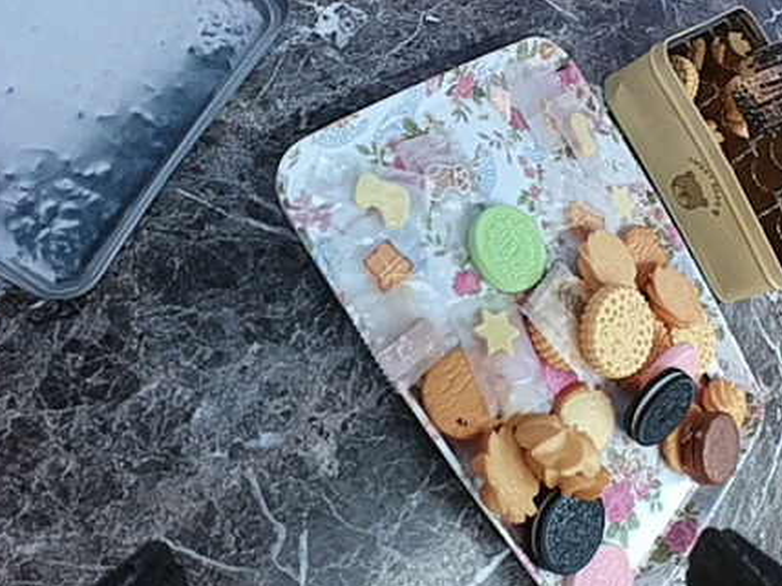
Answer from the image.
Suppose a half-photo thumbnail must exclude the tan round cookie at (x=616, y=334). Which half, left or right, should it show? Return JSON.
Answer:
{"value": "left"}
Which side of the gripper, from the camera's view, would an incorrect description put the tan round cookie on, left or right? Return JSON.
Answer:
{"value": "left"}
